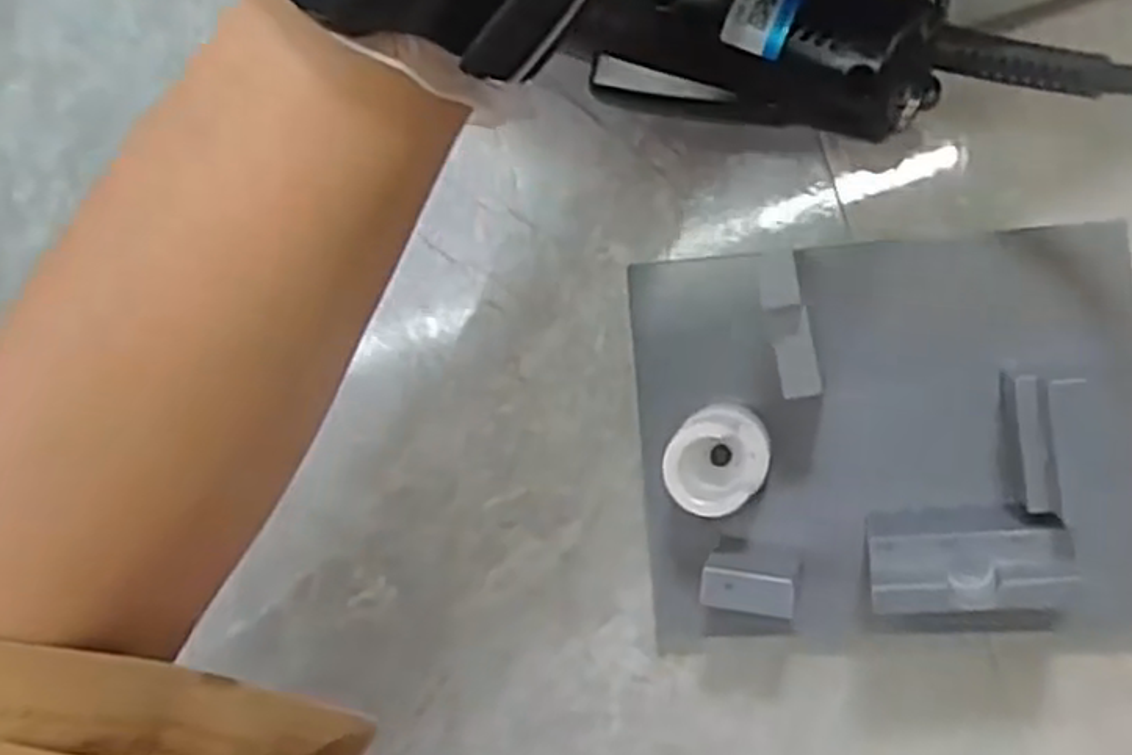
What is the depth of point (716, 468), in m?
0.271
